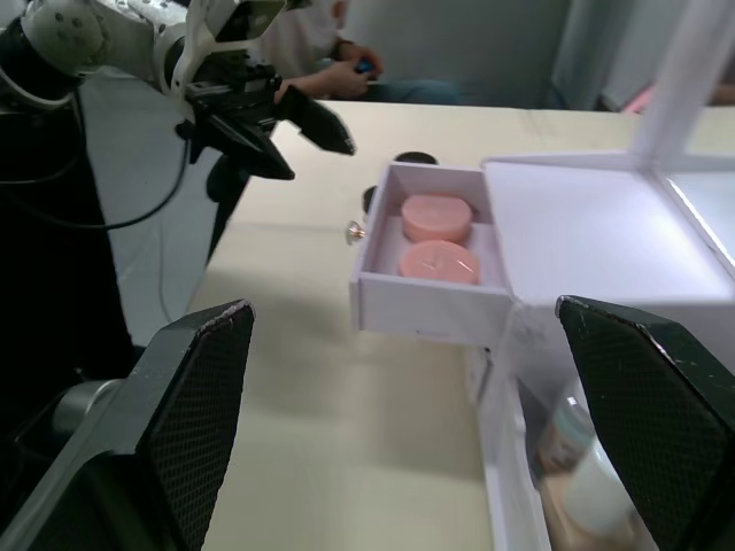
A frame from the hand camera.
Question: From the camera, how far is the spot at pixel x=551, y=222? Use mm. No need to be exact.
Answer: 273 mm

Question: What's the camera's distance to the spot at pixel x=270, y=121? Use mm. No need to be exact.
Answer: 339 mm

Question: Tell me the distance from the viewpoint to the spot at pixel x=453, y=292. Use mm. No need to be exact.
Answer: 257 mm

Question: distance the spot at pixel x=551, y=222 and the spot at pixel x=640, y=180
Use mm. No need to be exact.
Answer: 90 mm

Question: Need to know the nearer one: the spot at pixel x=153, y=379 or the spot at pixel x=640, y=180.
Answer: the spot at pixel x=153, y=379

